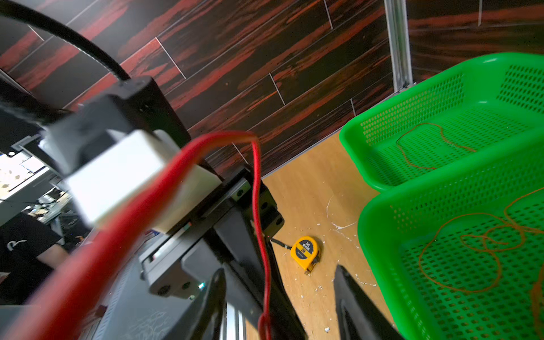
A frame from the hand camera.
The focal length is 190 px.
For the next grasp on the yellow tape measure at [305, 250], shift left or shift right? Right
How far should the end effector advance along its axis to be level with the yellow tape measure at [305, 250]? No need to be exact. 23 centimeters
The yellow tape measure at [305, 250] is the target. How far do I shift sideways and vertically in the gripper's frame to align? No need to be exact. Right 6 centimeters and down 24 centimeters
